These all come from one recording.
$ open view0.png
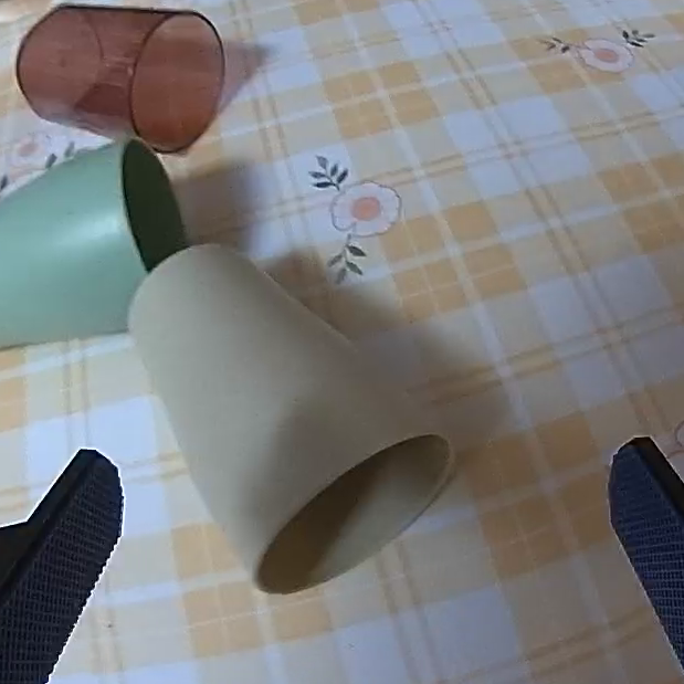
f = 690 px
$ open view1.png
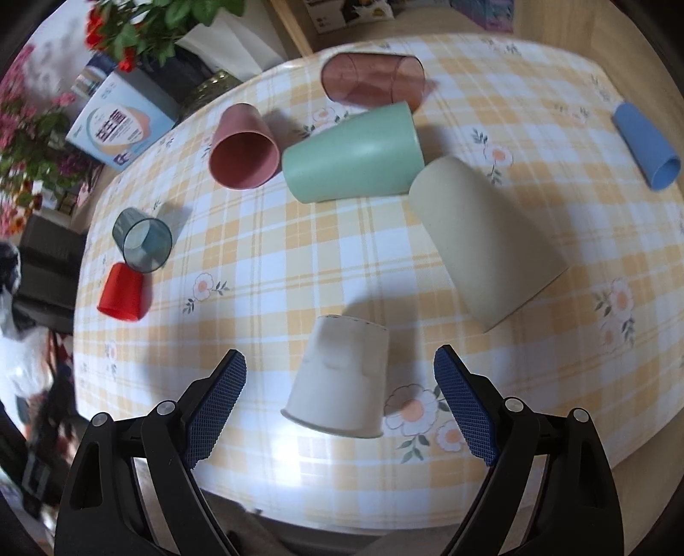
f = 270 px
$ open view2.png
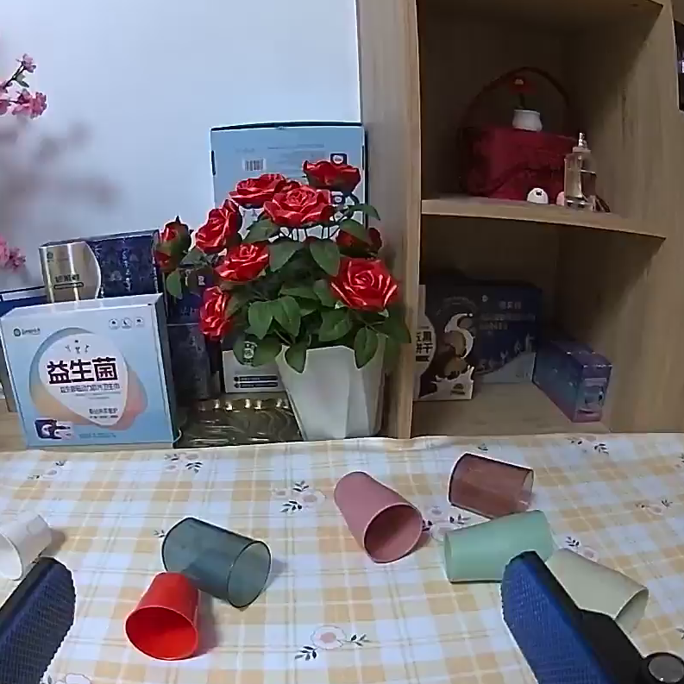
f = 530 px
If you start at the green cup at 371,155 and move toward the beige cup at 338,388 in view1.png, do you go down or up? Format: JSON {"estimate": "down"}
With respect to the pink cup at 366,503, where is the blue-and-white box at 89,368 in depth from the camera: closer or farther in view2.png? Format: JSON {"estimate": "farther"}
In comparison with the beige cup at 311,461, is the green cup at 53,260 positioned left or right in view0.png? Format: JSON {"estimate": "left"}
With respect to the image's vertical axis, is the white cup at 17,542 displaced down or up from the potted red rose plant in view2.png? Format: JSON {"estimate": "down"}
